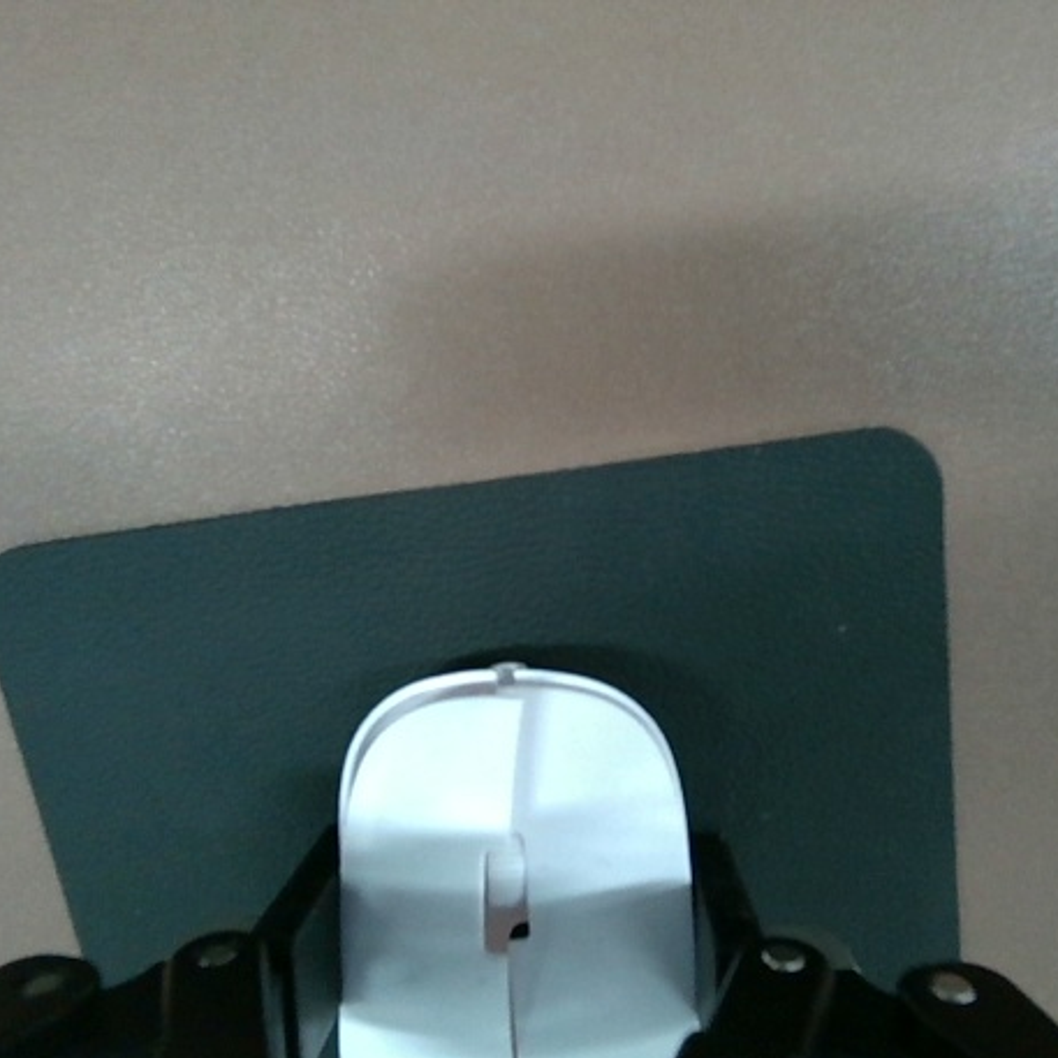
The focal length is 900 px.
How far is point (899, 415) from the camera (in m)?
0.145
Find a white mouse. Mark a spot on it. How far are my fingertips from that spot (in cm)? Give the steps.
Where the fingertips would meet: at (523, 905), depth ≈ 16.4 cm
White mouse: at (517, 920), depth ≈ 13.4 cm
Ahead = object depth - fingertip depth = 13.4 - 16.4 = -3.0 cm
Right of the fingertips ≈ 0.1 cm
Down from the fingertips ≈ -0.9 cm
Straight-line distance = sqrt(ahead^2 + right^2 + down^2) = sqrt((-3.0)^2 + 0.1^2 + (-0.9)^2) = 3.1 cm
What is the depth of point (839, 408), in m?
0.145
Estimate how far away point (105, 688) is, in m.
0.156
